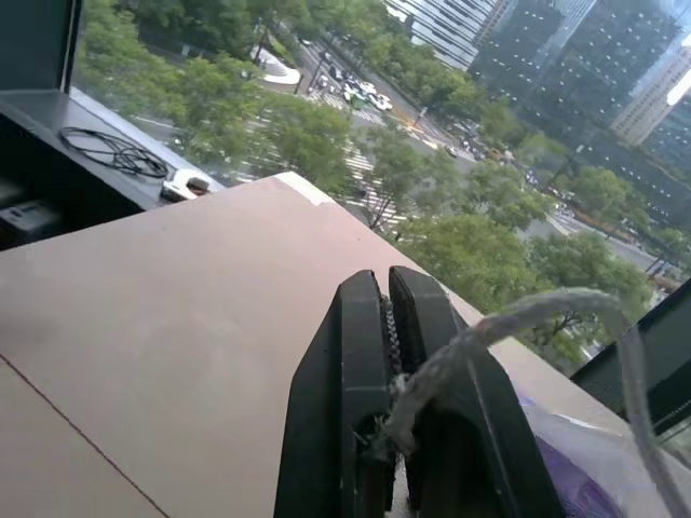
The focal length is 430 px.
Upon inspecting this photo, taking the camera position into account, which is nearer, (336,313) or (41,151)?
(336,313)

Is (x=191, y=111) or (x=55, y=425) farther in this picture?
(x=191, y=111)

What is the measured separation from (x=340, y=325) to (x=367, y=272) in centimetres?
2.0

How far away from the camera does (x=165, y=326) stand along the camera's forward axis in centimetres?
30.4

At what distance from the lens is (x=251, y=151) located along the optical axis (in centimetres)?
112.2

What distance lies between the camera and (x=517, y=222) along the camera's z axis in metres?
0.982

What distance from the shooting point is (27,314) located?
0.837 ft

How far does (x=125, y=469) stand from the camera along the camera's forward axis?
0.705 ft

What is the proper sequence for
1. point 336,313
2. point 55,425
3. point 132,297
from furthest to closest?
1. point 132,297
2. point 55,425
3. point 336,313

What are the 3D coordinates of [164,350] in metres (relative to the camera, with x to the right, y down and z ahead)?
(-0.122, 0.060, 0.287)

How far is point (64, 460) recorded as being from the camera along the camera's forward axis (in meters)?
0.206

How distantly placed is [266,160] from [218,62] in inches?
10.26

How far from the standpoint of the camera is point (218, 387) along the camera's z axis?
0.285 metres

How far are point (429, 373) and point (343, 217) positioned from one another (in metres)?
0.594

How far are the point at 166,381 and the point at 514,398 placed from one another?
252 millimetres

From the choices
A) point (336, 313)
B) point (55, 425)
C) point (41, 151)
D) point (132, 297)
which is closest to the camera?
point (336, 313)

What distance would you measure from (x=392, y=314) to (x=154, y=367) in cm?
23.9

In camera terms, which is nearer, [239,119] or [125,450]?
[125,450]

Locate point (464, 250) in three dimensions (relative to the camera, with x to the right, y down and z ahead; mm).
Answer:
(292, -26, 1052)

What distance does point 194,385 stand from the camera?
27.7cm

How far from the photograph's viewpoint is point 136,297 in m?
0.312

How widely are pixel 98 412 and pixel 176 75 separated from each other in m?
1.077

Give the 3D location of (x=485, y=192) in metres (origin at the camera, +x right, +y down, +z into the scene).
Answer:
(0.319, -0.158, 0.979)
